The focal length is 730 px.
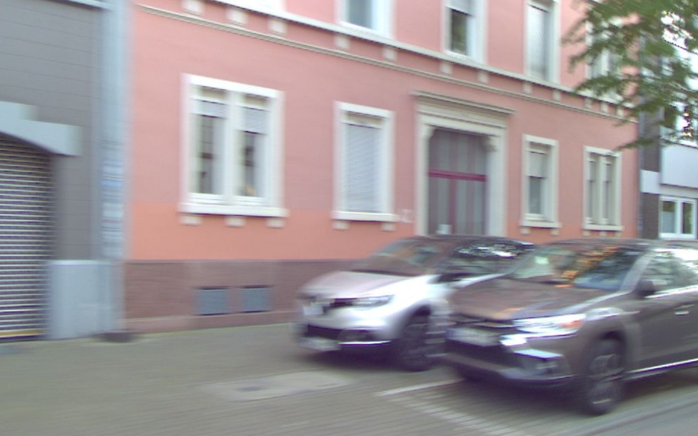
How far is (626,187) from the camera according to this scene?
20.1 metres

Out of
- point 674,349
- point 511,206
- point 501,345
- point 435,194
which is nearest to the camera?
point 501,345

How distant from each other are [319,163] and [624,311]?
7.16 meters

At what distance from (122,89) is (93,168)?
1.20 m

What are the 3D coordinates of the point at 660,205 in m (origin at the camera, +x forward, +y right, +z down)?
(21.33, 9.03, -0.35)

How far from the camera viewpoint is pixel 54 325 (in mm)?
9931

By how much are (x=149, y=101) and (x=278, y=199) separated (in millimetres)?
2710

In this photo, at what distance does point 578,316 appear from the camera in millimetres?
6583

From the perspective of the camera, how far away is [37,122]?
386 inches

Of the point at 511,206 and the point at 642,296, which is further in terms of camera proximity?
the point at 511,206

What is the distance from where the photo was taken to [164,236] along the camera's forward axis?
11020 millimetres

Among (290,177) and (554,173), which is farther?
(554,173)

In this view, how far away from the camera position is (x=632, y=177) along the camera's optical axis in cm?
2025

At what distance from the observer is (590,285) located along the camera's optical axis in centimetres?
713

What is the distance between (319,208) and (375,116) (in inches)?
90.3

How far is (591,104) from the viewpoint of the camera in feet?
61.8

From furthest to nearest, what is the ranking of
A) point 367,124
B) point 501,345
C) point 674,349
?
1. point 367,124
2. point 674,349
3. point 501,345

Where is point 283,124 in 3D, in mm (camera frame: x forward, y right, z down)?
(12487, -1126, -1539)

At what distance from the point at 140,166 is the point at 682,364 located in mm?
7608

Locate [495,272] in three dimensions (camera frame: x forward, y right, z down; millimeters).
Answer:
(8058, 1618, 584)

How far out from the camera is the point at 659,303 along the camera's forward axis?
7322mm

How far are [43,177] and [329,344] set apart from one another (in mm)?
4861

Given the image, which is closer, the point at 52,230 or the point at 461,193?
the point at 52,230
